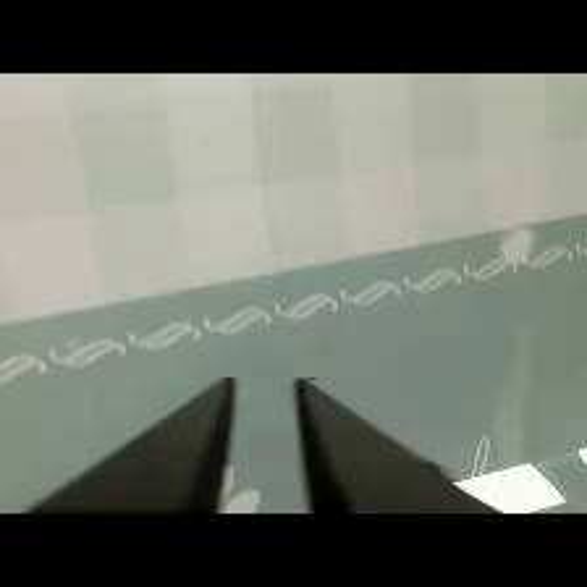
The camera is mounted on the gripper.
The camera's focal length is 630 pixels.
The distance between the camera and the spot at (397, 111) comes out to 307 mm.
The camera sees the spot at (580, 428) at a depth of 371 mm.
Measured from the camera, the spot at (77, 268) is 275 mm away.
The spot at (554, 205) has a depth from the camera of 343 mm.
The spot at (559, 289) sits 353 mm from the camera.
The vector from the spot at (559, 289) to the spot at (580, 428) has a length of 86 mm.
